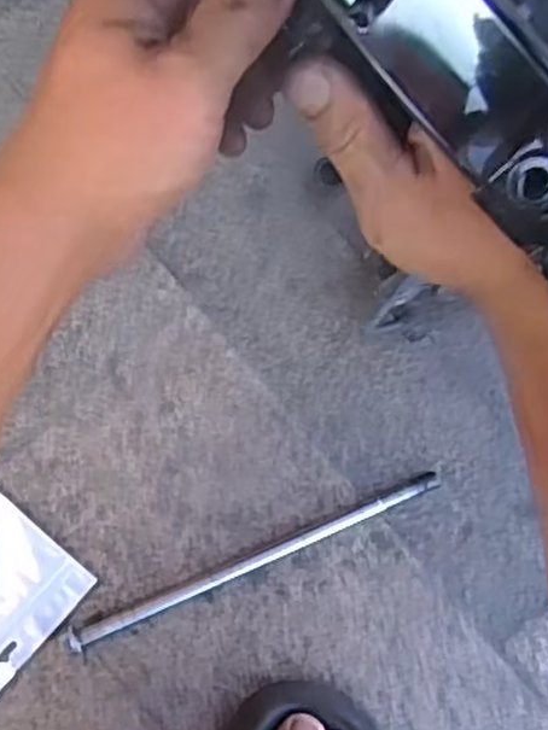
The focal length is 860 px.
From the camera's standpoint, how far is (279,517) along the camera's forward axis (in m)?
0.56

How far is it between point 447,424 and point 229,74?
339 mm

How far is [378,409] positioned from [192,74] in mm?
331

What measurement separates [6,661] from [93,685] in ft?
0.19

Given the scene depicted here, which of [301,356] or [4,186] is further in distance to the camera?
[301,356]

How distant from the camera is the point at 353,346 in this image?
0.58 m

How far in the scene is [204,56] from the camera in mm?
282

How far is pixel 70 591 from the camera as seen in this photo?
1.774ft

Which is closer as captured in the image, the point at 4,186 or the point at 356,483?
the point at 4,186

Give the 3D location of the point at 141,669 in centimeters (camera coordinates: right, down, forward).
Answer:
(-8.7, 19.8, 53.7)

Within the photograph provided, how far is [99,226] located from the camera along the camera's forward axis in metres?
0.28

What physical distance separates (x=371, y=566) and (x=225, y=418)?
137 millimetres

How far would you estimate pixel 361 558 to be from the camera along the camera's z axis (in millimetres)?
558

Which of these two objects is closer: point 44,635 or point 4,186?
point 4,186

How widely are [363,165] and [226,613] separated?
1.090ft

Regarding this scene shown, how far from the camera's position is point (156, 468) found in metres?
0.56

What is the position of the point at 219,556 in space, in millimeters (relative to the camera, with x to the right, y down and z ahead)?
(-36, 126, 553)

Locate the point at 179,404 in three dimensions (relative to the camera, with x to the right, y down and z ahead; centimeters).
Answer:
(-6.2, 2.8, 56.9)

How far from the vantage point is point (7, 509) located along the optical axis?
549 millimetres

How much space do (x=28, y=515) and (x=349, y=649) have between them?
22.8 centimetres

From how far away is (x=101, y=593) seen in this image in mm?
545
